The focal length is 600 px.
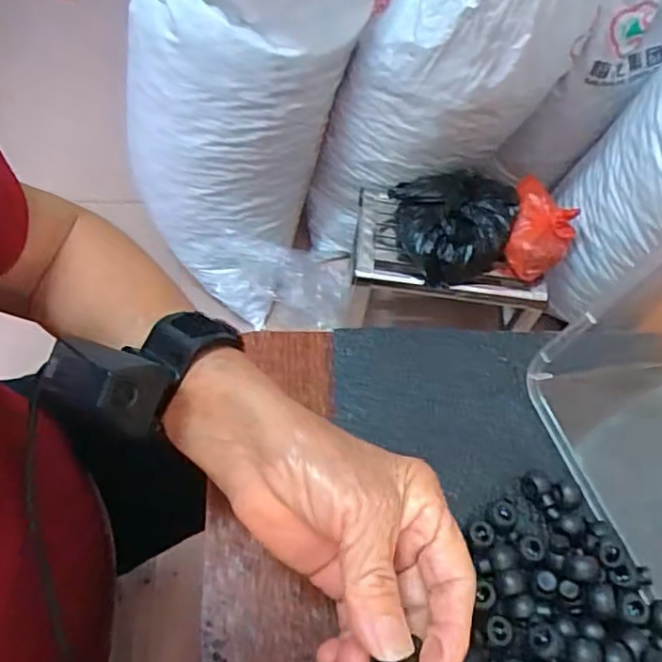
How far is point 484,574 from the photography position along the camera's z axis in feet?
1.084

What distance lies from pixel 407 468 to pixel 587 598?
139 millimetres

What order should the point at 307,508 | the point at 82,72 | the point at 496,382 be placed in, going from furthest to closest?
the point at 82,72 > the point at 496,382 > the point at 307,508

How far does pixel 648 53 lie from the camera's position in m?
0.859

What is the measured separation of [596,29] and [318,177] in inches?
18.77

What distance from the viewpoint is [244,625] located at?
1.055 ft

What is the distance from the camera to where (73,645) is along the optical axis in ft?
1.144

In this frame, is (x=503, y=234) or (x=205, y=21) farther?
(x=503, y=234)

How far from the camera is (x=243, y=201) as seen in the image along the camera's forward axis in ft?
2.993

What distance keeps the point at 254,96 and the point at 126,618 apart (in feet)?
2.314

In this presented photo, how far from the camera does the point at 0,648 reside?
11.66 inches

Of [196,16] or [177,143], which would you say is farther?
[177,143]

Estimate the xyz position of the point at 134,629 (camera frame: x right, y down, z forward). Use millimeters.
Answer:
(-252, 383, 770)

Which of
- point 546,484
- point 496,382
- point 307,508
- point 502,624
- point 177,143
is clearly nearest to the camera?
point 307,508

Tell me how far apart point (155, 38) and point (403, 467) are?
28.28 inches

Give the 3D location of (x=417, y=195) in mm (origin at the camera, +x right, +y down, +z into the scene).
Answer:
(128, -202, 890)

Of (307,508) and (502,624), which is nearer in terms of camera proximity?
(307,508)

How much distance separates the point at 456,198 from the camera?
876 mm

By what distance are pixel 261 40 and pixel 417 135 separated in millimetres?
258

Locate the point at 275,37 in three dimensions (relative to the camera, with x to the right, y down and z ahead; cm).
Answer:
(-7.2, -38.6, 78.8)

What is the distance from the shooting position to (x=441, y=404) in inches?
15.56

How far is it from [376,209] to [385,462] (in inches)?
31.29

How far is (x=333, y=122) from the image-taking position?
95.5 centimetres
